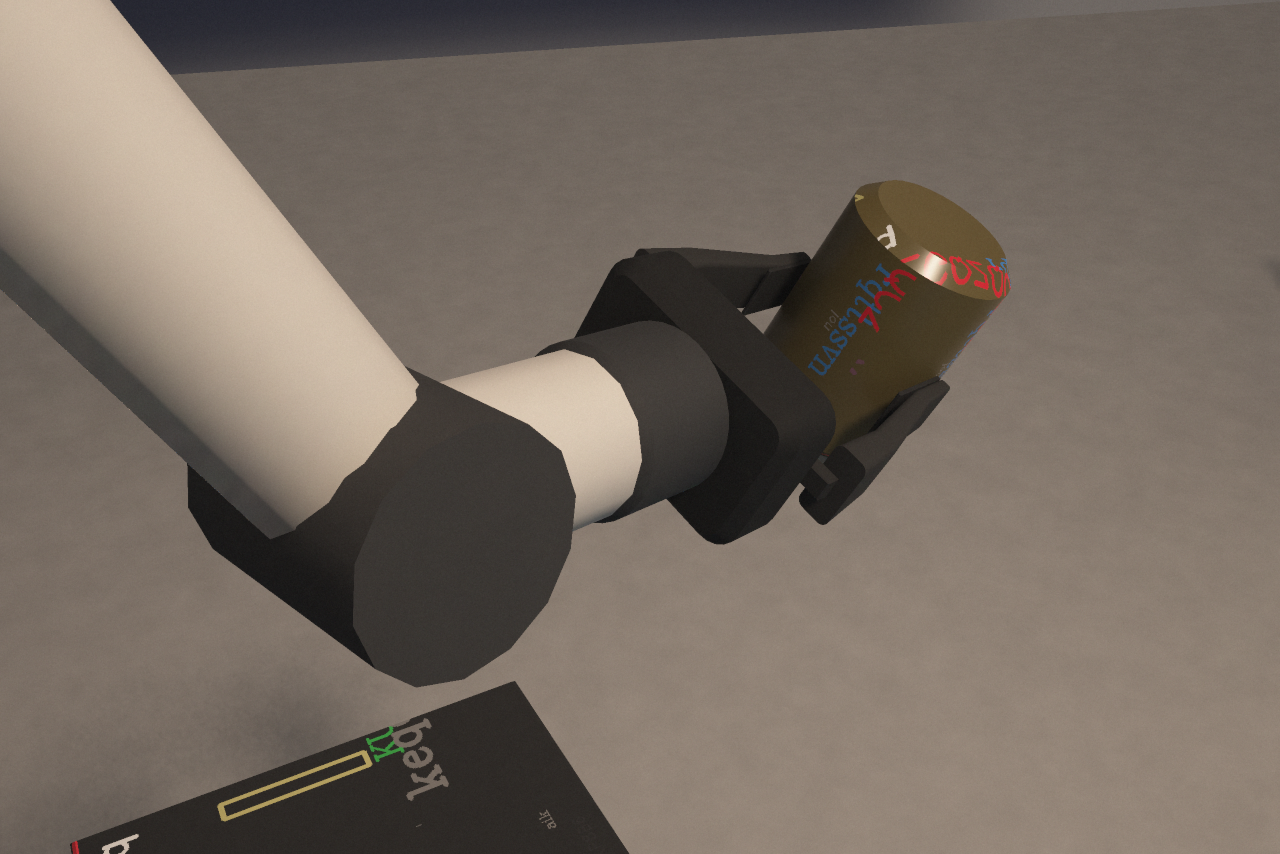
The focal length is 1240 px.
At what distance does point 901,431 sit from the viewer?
0.412 m

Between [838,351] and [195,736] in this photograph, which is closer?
[838,351]

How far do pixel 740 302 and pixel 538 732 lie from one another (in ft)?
0.972

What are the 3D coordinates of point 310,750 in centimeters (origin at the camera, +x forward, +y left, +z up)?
(135.2, 36.0, -35.3)

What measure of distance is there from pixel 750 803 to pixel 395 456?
107.8 centimetres

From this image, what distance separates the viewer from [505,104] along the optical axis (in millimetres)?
3683

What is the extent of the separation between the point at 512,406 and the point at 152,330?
0.335 ft

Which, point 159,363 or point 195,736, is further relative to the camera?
point 195,736

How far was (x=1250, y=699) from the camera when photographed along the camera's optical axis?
53.54 inches

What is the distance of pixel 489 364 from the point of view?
2164 mm

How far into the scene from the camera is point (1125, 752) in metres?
1.299

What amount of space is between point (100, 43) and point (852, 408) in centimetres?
30.4

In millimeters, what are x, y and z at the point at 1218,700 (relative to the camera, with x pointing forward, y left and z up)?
(1361, -636, -301)

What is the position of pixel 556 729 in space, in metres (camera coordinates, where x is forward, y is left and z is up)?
(1.365, 0.092, -0.334)

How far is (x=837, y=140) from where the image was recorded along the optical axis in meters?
3.229

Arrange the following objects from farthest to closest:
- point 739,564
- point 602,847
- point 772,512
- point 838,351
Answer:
point 739,564 > point 838,351 > point 772,512 > point 602,847

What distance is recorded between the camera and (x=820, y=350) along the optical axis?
44.9cm

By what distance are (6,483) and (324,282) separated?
6.087ft

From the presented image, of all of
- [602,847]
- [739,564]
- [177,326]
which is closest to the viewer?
[602,847]

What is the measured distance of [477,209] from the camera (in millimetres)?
2876

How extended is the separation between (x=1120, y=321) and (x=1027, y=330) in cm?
17.3

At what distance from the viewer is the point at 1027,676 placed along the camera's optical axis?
4.618 feet

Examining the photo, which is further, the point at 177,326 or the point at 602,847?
the point at 177,326
